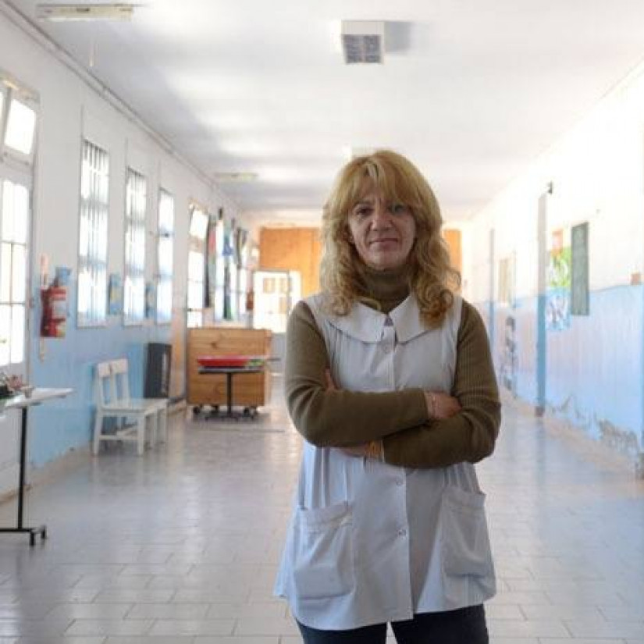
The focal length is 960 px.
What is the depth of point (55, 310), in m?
7.051
